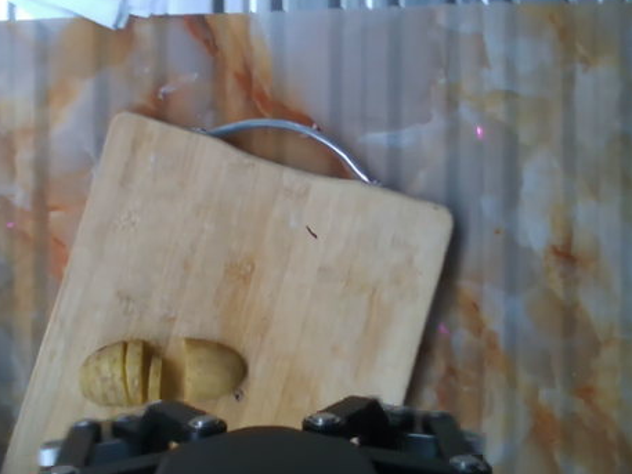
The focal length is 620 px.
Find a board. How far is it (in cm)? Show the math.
Pixel: (262, 257)
Edges: (58, 296), (403, 399)
Size in the image = √((403 - 58)² + (399 - 296)²) = 360 px
Physical size ≈ 23.2 cm
Distance from the camera = focal length × physical size / size in the image = 620 × 23.2 / 360 = 40.0 cm
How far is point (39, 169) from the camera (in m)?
0.421
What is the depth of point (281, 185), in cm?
40.6
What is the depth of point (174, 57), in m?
0.423
